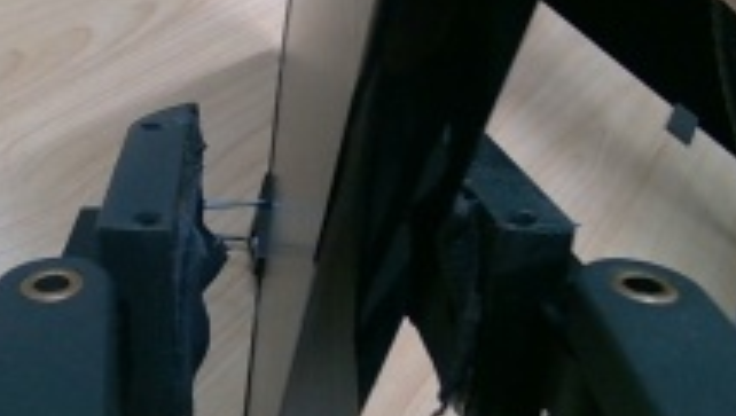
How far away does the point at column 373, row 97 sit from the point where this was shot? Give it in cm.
7.2cm
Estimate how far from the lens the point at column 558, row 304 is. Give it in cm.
8.8cm
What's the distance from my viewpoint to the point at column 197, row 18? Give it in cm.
40.4cm
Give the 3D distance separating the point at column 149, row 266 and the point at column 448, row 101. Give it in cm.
3.5cm
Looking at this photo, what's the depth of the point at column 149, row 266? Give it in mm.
78mm
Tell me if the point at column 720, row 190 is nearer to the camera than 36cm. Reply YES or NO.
NO
